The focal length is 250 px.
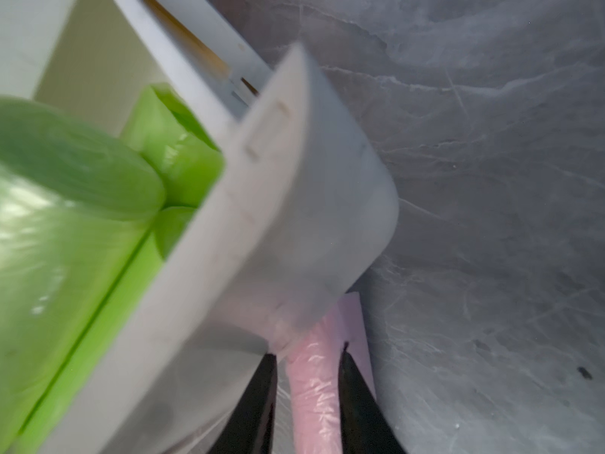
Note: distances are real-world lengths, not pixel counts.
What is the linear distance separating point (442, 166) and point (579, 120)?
0.065m

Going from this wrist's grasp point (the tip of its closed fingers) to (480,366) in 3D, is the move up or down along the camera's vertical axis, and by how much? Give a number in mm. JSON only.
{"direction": "down", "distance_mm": 21}

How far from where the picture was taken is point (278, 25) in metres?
0.254

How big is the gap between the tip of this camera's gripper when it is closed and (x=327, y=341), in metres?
0.047

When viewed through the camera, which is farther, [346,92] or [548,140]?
[346,92]

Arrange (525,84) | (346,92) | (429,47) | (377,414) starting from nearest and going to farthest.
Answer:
1. (377,414)
2. (525,84)
3. (429,47)
4. (346,92)

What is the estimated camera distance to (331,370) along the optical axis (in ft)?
0.449

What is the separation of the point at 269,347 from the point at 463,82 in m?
0.183

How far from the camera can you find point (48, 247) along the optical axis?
0.221ft

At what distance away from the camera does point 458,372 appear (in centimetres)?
14.2

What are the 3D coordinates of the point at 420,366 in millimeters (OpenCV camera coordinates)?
(70, 77, 152)

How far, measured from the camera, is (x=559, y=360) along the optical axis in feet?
0.401

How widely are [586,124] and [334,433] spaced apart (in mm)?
197

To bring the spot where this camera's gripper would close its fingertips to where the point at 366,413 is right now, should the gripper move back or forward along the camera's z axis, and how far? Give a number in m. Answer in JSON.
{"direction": "back", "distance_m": 0.030}

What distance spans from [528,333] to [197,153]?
17.6cm

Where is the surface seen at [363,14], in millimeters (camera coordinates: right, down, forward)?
(50, -162, 204)

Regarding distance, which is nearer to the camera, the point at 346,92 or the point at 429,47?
the point at 429,47

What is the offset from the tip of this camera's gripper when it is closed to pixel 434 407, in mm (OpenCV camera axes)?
(74, 47, 50)

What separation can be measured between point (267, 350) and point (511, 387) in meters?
0.130

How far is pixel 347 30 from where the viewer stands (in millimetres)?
210

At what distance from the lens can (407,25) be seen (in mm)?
183

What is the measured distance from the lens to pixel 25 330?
2.94 inches

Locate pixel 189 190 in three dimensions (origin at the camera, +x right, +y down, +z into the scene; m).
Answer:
(-0.046, -0.014, 0.104)

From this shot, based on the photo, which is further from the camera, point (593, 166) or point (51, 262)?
point (593, 166)

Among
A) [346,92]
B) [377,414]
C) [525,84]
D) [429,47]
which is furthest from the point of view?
[346,92]

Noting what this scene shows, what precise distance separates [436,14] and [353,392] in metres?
0.223

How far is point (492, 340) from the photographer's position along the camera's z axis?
5.36 inches
